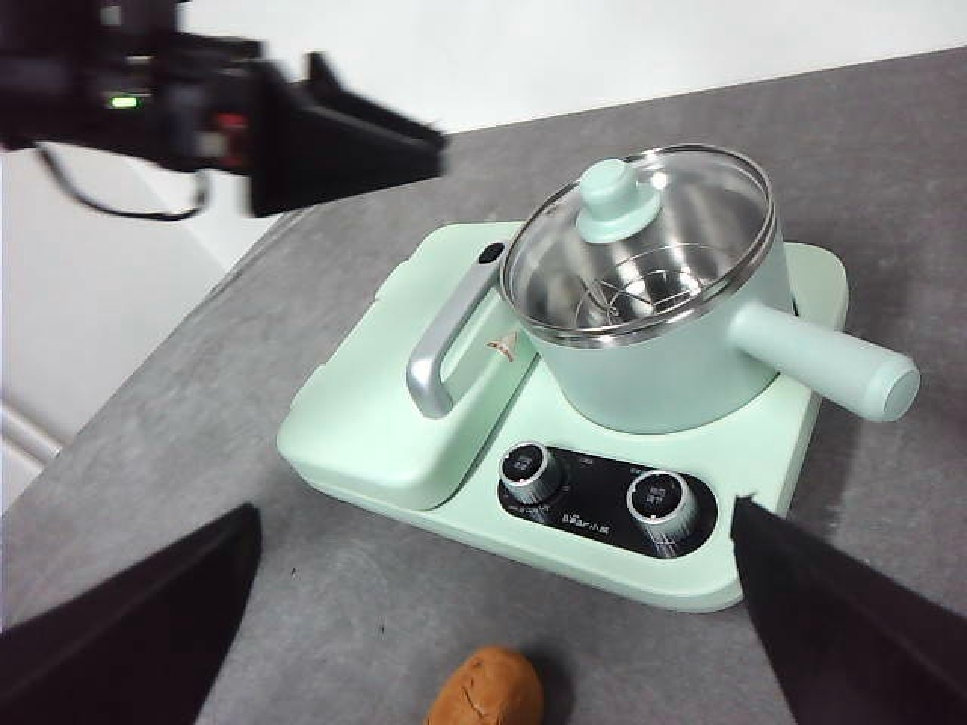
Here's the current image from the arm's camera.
Operator: If the gripper needs to retreat from the lid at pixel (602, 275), does it go right or left from the camera's viewpoint?
Robot: left
Operator: Cropping in from just one edge, from which edge, top or bottom, would the lid survive longer than the knob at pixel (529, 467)?
Robot: bottom
Operator: If each object's y is its pixel distance from the top edge of the image, which is nearer zero, the lid or the knob?
Robot: the lid
Operator: To measure how far the lid is from the gripper, holding the tape's zero end at the gripper, which way would the tape run as seen from the camera, right or left?
Robot: right
